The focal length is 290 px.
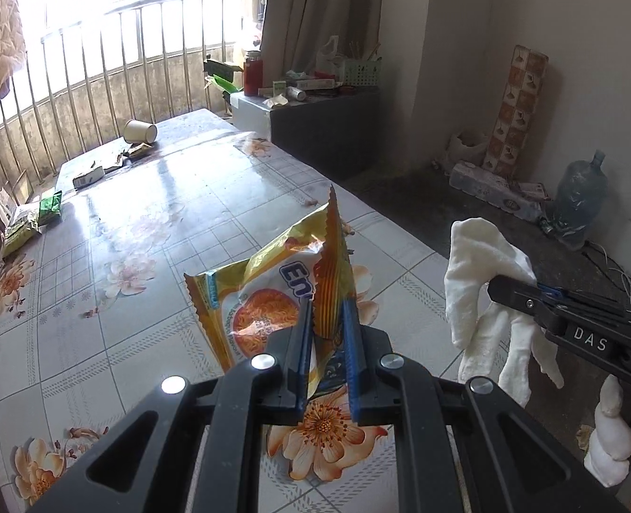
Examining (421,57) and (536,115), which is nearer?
(421,57)

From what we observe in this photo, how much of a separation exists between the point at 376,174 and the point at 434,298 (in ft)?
3.943

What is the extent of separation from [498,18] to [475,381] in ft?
6.030

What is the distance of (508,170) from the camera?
121.6 centimetres

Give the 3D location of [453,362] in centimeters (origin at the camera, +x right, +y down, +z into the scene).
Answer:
(11.7, 9.4, 21.9)

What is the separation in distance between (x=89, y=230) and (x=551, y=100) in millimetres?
1809

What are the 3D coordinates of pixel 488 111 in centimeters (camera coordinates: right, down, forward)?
(99.9, -83.0, 131.1)

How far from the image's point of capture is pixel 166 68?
5.071 feet

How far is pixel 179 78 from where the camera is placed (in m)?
1.665

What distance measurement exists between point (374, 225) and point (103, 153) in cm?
77.7

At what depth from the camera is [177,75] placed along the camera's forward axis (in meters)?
1.639

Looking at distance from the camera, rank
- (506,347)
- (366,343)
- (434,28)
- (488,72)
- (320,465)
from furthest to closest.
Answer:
(488,72) > (434,28) > (506,347) > (320,465) > (366,343)

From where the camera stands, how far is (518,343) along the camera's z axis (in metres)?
0.157

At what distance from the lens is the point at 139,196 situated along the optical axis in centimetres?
39.3

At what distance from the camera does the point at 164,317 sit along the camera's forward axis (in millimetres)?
250

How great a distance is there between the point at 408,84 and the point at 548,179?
92.3 cm

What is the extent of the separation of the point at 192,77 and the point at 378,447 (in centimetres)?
232.6

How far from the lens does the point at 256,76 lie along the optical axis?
0.983 metres

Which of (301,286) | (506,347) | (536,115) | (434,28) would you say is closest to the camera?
(301,286)

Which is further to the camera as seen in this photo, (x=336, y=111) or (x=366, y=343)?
(x=336, y=111)

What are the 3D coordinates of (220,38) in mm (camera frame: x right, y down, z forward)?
(-725, -1574, 1601)

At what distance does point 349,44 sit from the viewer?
1086 millimetres

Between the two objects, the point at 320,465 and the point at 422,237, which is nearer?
the point at 320,465
